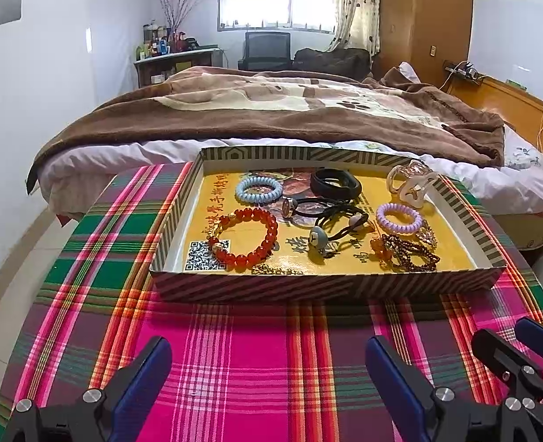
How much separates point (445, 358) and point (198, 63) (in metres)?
2.665

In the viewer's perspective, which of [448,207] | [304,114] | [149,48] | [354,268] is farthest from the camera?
[149,48]

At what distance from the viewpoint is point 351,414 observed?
13.1 centimetres

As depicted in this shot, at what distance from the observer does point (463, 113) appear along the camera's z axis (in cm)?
110.2

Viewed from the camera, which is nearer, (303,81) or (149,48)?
(303,81)

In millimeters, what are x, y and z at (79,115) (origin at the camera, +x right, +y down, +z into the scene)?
(-1219, -741, 1332)

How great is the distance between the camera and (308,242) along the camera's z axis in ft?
0.832

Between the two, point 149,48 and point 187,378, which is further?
point 149,48

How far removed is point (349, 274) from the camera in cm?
18.0

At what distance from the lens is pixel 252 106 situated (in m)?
0.858

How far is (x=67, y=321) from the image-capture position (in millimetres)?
173

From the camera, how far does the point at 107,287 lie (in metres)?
0.206

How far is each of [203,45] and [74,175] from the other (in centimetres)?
237.9

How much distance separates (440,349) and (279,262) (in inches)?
6.15

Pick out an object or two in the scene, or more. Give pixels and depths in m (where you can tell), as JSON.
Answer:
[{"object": "purple coil tie", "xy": [399, 218]}, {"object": "striped shallow box", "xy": [317, 288], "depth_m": 0.188}, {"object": "brown blanket", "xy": [273, 109], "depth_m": 0.834}, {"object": "dark bead bracelet", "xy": [408, 252]}, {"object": "black band", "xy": [335, 184]}, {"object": "red bead bracelet", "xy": [247, 237]}]

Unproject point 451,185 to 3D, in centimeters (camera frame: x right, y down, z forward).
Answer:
(31.1, -7.4, 39.5)

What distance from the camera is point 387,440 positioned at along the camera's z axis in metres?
0.114

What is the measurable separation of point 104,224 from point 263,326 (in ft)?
0.749
